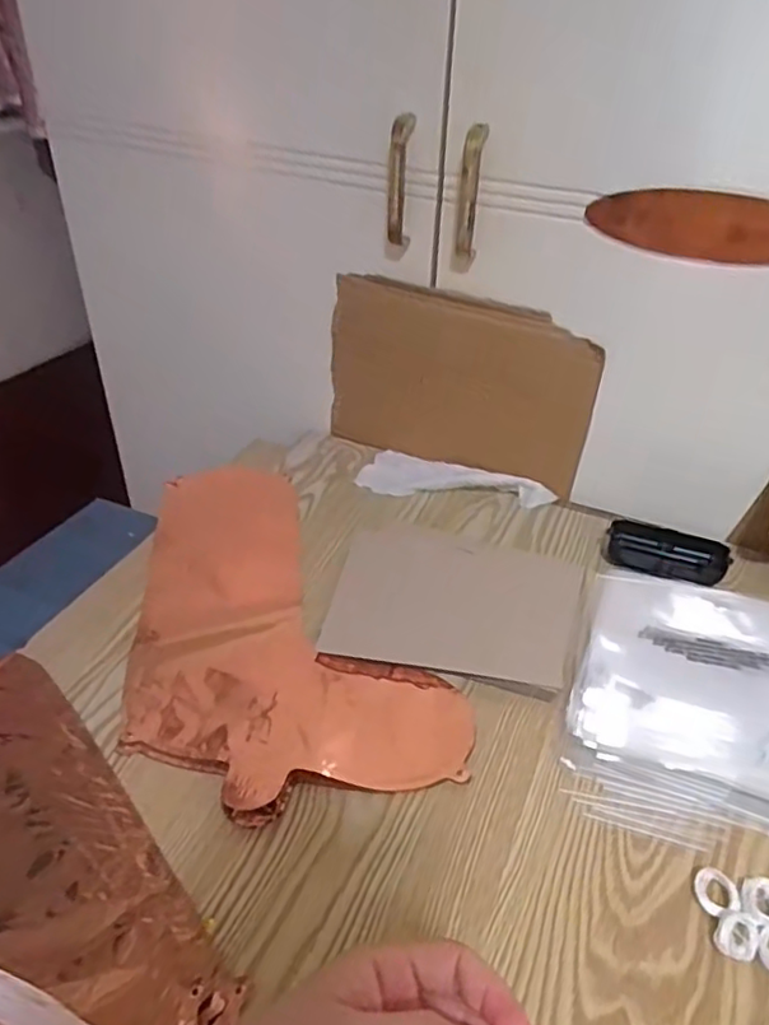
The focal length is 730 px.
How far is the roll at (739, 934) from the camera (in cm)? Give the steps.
Endpoints: (739, 911), (739, 962)
Actual size ~ 2.9 cm
Size in the image = 962 - 911 = 51 px
Distance = focal length * actual size / size in the image = 730 * 2.9 / 51 = 41.5 cm
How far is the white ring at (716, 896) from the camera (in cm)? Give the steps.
Endpoints: (714, 867), (714, 919)
Actual size ~ 3.1 cm
Size in the image = 919 - 867 = 52 px
Distance = focal length * actual size / size in the image = 730 * 3.1 / 52 = 43.5 cm
